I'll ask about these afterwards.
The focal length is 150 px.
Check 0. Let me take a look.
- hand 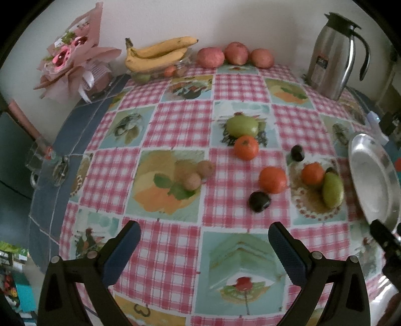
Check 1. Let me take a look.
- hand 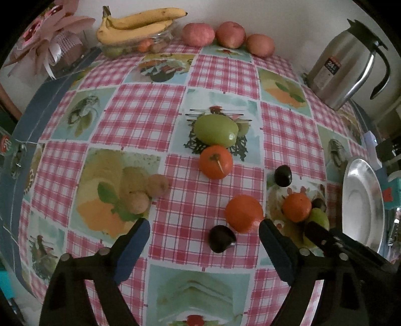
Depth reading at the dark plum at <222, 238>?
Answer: It's roughly 5.5 inches from the lens.
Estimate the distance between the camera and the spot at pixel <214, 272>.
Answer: Somewhere near 5.7 inches.
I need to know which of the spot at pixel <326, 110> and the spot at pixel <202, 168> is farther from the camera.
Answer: The spot at pixel <326, 110> sits farther back.
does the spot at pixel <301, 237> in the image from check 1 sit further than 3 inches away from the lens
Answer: yes
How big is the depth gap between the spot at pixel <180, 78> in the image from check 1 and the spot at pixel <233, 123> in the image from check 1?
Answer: Something like 2.2 inches.
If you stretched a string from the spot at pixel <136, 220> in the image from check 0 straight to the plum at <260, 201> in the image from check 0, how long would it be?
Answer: They're about 6.9 inches apart.
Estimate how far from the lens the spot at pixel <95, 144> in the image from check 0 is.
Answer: Estimated at 11.4 inches.
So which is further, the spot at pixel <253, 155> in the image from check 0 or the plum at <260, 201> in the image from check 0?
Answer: The spot at pixel <253, 155> in the image from check 0 is the farther one.
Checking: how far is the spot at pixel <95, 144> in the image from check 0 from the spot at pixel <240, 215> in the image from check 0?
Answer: About 13.3 inches, straight-line.
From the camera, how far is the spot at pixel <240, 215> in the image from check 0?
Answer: Maybe 7.7 inches.
